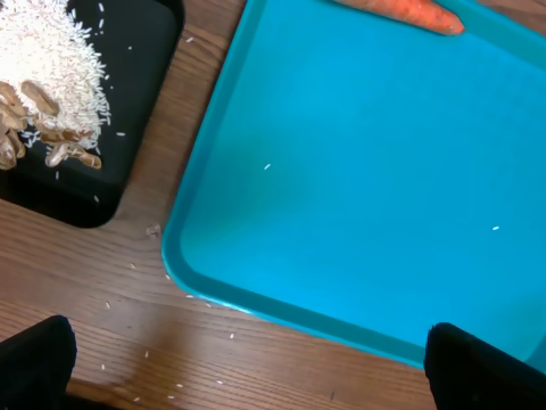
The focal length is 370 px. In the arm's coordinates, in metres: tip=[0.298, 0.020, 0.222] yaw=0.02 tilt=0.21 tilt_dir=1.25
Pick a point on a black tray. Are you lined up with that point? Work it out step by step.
Black tray: at (142, 22)
Spot straight below the gripper: (231, 178)
Offset right in the picture ≈ -0.066 m
Offset up in the picture ≈ 0.120 m
Picture right, in the arm's axes = (cos(yaw), sin(yaw)) = (cos(0.02), sin(0.02)) = (1.000, 0.020)
Picture up, in the arm's axes = (-sin(yaw), cos(yaw)) = (-0.020, 1.000)
Move = offset right × picture right + offset up × picture up = -0.066 × (1.000, 0.020) + 0.120 × (-0.020, 1.000) = (-0.068, 0.119) m
Goal = tip + move = (0.298, 0.020) + (-0.068, 0.119) = (0.230, 0.139) m
Distance to move = √((-0.068)² + 0.119²) = 0.137 m
Lined up (within 0.02 m)? 0.137 ≥ 0.02, so no
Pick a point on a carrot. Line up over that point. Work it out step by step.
Carrot: at (438, 16)
Spot straight below the gripper: (231, 178)
Offset right in the picture ≈ 0.155 m
Offset up in the picture ≈ 0.126 m
Picture right, in the arm's axes = (cos(yaw), sin(yaw)) = (cos(0.02), sin(0.02)) = (1.000, 0.020)
Picture up, in the arm's axes = (-sin(yaw), cos(yaw)) = (-0.020, 1.000)
Move = offset right × picture right + offset up × picture up = 0.155 × (1.000, 0.020) + 0.126 × (-0.020, 1.000) = (0.152, 0.129) m
Goal = tip + move = (0.298, 0.020) + (0.152, 0.129) = (0.450, 0.149) m
Distance to move = √(0.152² + 0.129²) = 0.199 m
Lined up before the move (within 0.02 m)? 0.199 ≥ 0.02, so no
